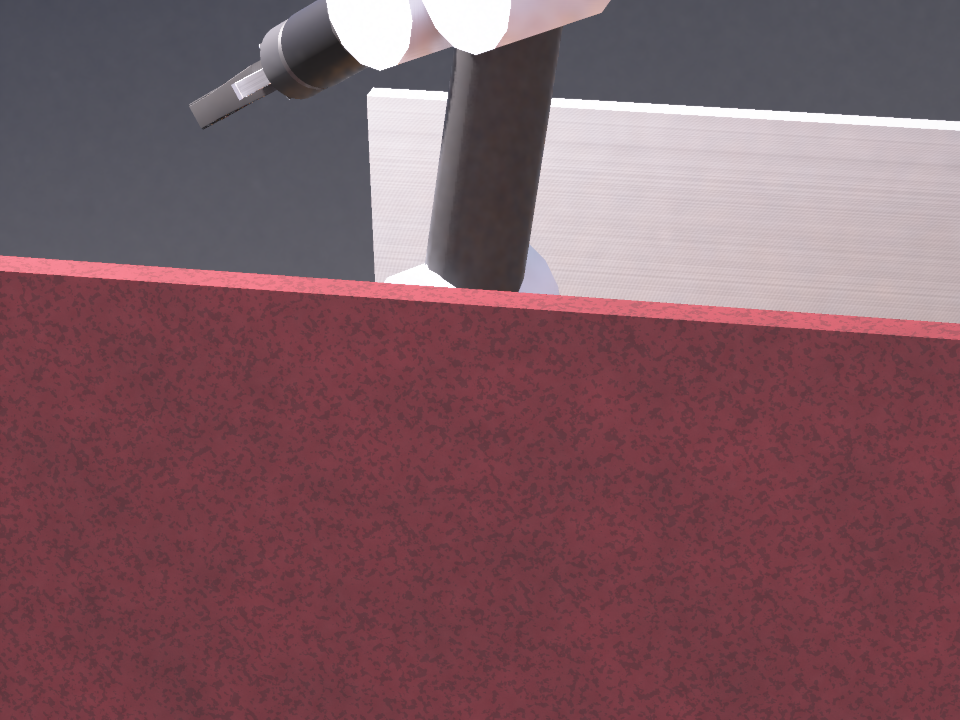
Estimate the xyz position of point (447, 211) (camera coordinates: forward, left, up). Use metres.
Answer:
(2.604, 0.024, 0.109)

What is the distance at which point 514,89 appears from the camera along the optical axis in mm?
2533

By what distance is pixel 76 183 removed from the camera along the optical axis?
5.164 meters

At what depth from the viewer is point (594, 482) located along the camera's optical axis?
1.852 m

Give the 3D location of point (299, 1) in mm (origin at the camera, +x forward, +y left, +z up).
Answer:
(5886, 299, 593)

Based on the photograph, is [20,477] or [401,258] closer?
[20,477]

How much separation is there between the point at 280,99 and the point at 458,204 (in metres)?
2.896

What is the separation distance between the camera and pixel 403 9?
2.555 m

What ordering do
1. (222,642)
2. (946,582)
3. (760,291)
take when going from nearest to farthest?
(946,582) → (222,642) → (760,291)

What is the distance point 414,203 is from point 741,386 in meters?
1.189

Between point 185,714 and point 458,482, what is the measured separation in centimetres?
22.6

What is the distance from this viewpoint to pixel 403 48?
2.569 meters

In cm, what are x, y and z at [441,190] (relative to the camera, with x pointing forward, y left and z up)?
(260.4, 2.8, 12.4)

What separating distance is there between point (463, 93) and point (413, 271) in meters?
0.160

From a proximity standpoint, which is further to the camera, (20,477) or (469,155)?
(469,155)

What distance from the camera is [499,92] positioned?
99.77 inches

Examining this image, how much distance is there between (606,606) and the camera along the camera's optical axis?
6.171 ft

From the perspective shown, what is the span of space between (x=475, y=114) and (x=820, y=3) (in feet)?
10.898

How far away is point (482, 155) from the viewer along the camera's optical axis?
2564 millimetres

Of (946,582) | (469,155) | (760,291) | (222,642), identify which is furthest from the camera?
(760,291)

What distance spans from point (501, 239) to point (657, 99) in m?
2.834

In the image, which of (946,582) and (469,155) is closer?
(946,582)

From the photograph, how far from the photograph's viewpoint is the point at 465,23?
2.499 m
